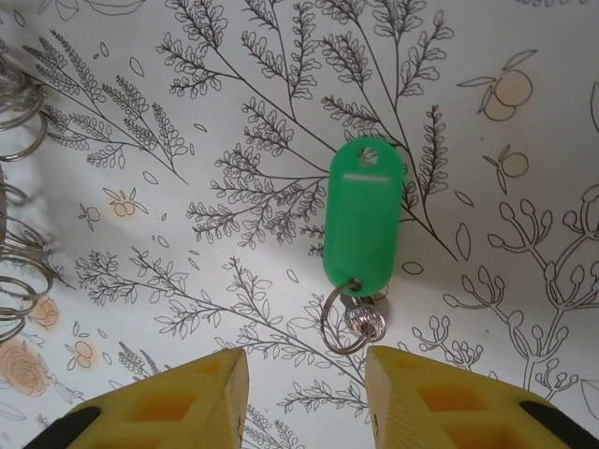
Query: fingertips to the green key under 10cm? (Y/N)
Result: Y
